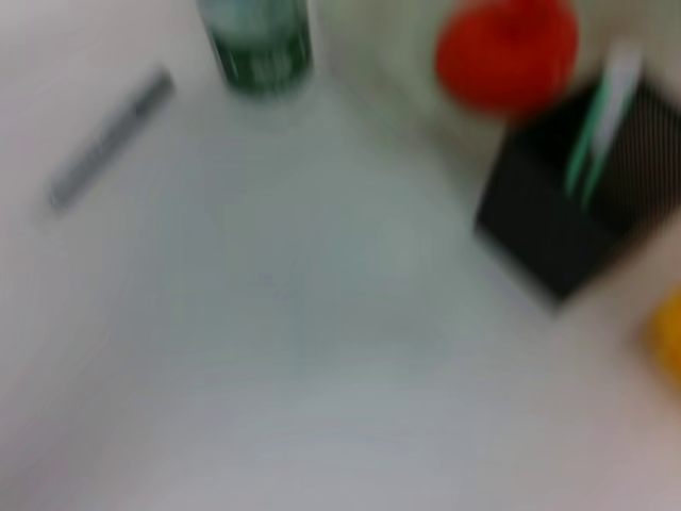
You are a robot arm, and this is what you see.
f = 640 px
- Let's figure out how wide the knife is. In centimeters, please.
- 1.8 centimeters
- So how long's the knife, in centimeters?
- 10.6 centimeters
- I'm trying to tell which is farther from the camera, the pen holder or the knife.
- the knife
